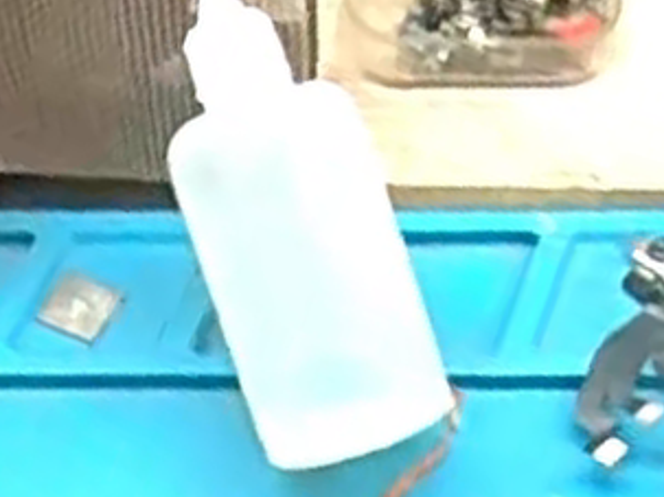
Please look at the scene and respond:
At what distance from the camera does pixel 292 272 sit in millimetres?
285

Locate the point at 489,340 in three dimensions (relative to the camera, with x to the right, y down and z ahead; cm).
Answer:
(3.1, 1.8, 31.4)

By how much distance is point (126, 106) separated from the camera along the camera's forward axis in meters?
0.318

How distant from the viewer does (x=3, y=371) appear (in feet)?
1.033

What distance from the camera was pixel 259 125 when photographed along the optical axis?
11.10 inches

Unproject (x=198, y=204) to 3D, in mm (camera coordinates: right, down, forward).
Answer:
(-24, -8, 283)

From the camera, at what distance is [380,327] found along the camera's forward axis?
0.289 m

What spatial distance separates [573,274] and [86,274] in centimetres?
9.8

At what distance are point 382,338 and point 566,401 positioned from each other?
0.138ft

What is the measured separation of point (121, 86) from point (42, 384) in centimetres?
6.0

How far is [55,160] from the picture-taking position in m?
0.331

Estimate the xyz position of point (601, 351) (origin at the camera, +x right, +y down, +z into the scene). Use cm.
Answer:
(5.2, 2.0, 31.2)

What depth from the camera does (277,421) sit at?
0.944ft

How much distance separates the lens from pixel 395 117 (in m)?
0.359

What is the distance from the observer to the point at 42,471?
303mm

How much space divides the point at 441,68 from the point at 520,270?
0.062 m
